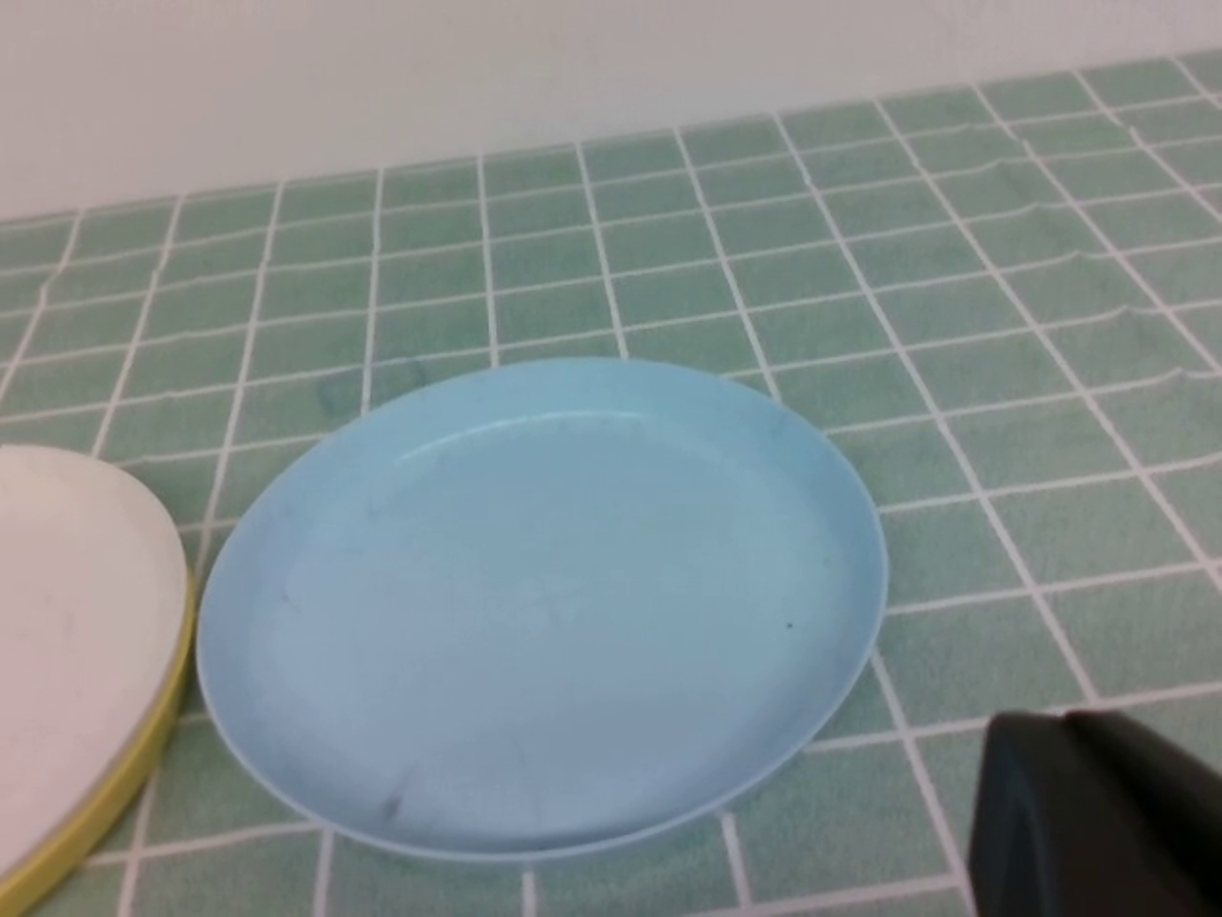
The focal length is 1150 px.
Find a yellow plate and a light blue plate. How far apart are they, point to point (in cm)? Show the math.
Yellow plate: pixel (96, 581), depth ≈ 35.1 cm
Light blue plate: pixel (558, 600), depth ≈ 33.5 cm
Offset in the image plane ≈ 14.0 cm
Depth offset = 35.1 - 33.5 = 1.6 cm
Total distance = √(offset in the image plane² + depth offset²) = √(14.0² + 1.6²) = 14.1 cm
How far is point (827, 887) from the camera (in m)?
0.266
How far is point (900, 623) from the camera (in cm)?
32.0
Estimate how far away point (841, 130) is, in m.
0.524
